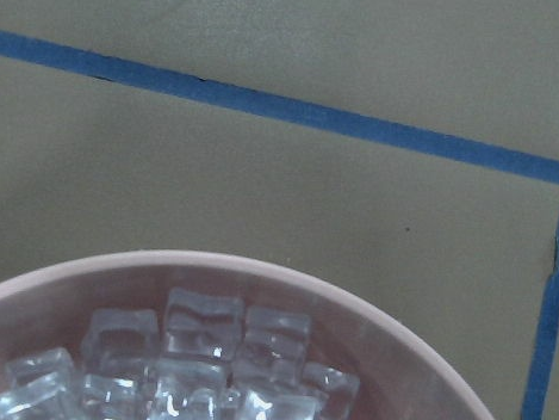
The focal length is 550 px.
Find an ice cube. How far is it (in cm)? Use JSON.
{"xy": [203, 325], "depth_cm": 17.6}
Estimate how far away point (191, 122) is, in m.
0.230
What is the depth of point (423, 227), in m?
0.239
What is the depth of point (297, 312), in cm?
16.6
